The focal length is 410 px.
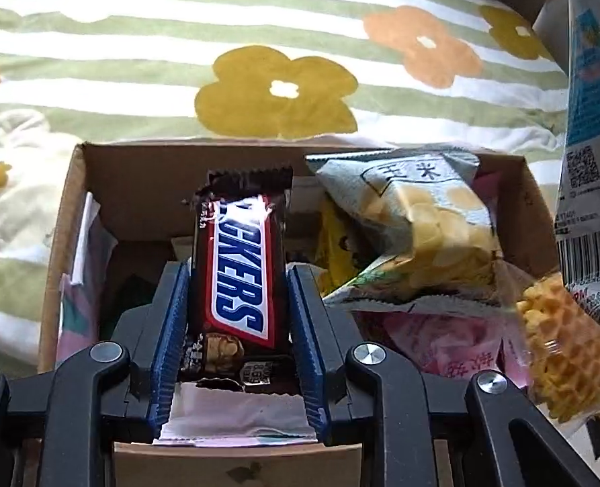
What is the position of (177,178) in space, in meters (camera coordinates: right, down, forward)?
(-0.074, -0.039, 0.242)

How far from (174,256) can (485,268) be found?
0.20 metres

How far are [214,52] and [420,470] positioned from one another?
753 millimetres

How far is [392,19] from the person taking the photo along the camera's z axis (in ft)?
2.79

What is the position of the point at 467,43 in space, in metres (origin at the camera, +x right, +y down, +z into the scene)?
(0.434, -0.468, 0.884)

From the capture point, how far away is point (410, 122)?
713mm

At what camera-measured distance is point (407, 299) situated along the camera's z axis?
0.20 metres

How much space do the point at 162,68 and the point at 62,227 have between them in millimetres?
551

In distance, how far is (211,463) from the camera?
24.2 centimetres

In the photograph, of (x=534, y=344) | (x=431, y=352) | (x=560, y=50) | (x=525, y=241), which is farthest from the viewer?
(x=560, y=50)

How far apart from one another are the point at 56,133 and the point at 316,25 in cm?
56.4

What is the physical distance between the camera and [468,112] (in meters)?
0.77

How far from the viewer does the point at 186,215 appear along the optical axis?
0.27 m

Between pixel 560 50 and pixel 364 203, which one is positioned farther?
pixel 560 50

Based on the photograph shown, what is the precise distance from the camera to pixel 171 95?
61.1 centimetres

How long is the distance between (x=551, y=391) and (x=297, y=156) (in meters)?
0.20

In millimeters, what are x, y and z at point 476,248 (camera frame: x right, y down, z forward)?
(86, 5, 189)

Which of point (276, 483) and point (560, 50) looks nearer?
point (276, 483)

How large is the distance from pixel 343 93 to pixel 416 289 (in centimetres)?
58.6

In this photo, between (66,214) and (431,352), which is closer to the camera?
(66,214)

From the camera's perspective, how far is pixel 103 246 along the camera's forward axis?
0.844 ft

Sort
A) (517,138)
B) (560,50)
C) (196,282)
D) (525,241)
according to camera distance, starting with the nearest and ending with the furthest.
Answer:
(196,282), (525,241), (517,138), (560,50)

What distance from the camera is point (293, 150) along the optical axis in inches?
9.63
